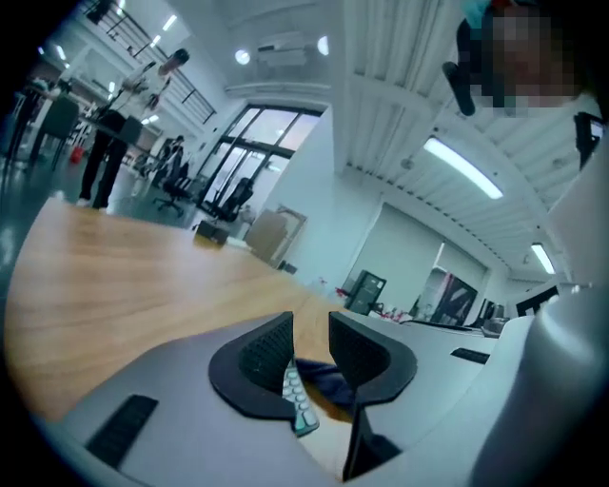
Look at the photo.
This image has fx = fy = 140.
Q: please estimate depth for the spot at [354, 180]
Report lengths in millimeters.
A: 2837 mm
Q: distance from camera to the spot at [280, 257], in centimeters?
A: 266.3 cm
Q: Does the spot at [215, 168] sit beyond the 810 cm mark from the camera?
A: No
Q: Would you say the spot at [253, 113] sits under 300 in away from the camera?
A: Yes
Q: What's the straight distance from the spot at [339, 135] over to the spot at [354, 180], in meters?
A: 1.157 m
